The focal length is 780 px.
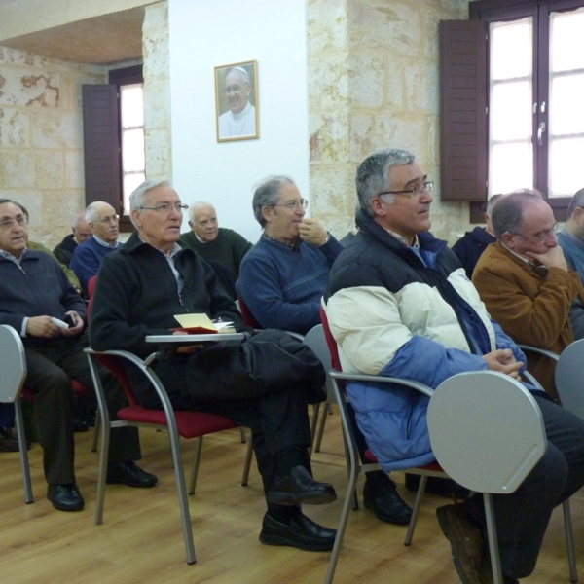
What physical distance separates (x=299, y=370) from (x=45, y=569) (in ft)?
3.12

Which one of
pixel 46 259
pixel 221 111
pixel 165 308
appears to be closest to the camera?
pixel 165 308

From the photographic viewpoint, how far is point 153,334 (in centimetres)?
258

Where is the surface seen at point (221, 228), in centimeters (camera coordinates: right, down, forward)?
(-49, -44, 543)

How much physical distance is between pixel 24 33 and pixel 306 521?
594cm

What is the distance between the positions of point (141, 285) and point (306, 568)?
1114 millimetres

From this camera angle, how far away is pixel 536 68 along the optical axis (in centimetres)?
542

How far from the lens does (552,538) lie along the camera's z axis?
245 centimetres

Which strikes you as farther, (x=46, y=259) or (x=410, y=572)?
(x=46, y=259)

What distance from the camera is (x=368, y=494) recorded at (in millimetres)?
2729

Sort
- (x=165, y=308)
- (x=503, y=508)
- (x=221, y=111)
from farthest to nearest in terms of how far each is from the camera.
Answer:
(x=221, y=111)
(x=165, y=308)
(x=503, y=508)

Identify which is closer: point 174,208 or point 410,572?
point 410,572

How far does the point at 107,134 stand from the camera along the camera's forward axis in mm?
7691

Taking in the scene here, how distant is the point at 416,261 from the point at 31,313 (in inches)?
74.2

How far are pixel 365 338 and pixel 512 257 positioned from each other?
33.8 inches

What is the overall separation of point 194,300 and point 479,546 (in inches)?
55.8

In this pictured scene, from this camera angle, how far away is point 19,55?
24.2ft

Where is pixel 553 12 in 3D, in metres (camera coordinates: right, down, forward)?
(1.80, -1.93, 5.36)

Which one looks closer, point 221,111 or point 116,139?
point 221,111

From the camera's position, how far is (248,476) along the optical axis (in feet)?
10.2

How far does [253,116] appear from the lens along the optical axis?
5496 mm

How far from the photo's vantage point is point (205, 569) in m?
2.28

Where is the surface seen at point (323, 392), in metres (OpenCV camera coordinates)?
(0.10, 0.33, 2.58)
